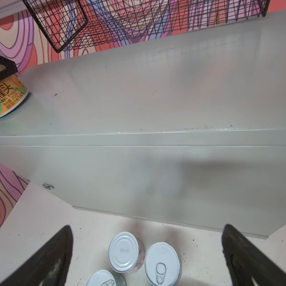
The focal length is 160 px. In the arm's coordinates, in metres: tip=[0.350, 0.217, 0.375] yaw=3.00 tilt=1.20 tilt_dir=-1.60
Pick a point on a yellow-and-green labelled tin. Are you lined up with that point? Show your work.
Yellow-and-green labelled tin: pixel (4, 99)
Going straight down, the gripper lands at: (186, 276)
Gap right in the picture ≈ -0.224 m
Gap up in the picture ≈ 0.194 m
Picture right, in the arm's axes = (cos(yaw), sin(yaw)) = (cos(3.00), sin(3.00)) = (-0.990, 0.141)
Picture up, in the arm's axes = (-sin(yaw), cos(yaw)) = (-0.141, -0.990)
Move = gap right × picture right + gap up × picture up = -0.224 × (-0.990, 0.141) + 0.194 × (-0.141, -0.990) = (0.194, -0.224) m
Goal = tip + move = (0.350, 0.217) + (0.194, -0.224) = (0.544, -0.007) m
Length of the move = √(0.194² + (-0.224)²) = 0.296 m
Lined up (within 0.02 m)? 0.296 ≥ 0.02, so no
